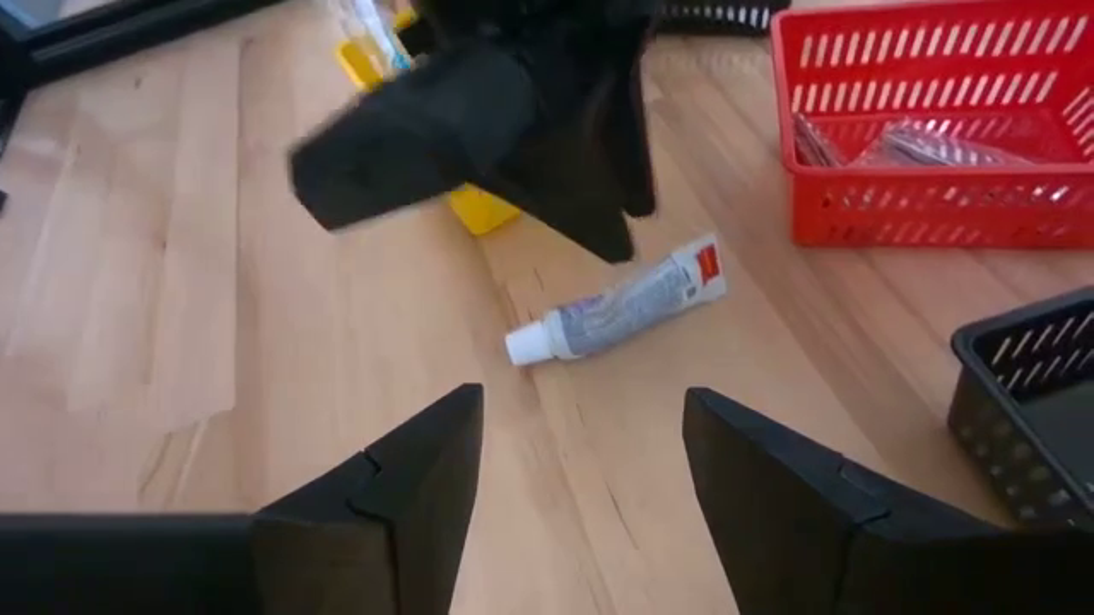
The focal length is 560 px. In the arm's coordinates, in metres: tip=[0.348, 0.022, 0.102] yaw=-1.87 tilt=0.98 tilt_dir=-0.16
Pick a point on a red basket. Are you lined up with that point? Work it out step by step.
Red basket: pixel (937, 137)
Going straight down, the gripper lands at: (633, 540)
Error right in the picture ≈ 0.164 m
Error up in the picture ≈ 0.178 m
Picture right, in the arm's axes = (cos(yaw), sin(yaw)) = (cos(-1.87), sin(-1.87)) = (-0.295, -0.956)
Picture up, in the arm's axes = (-sin(yaw), cos(yaw)) = (0.956, -0.295)
Move = error right · picture right + error up · picture up = 0.164 · (-0.295, -0.956) + 0.178 · (0.956, -0.295) = (0.122, -0.209) m
Goal = tip + move = (0.348, 0.022) + (0.122, -0.209) = (0.470, -0.187) m
Distance to move = √(0.122² + (-0.209)²) = 0.242 m
Lined up (within 0.02 m)? 0.242 ≥ 0.02, so no
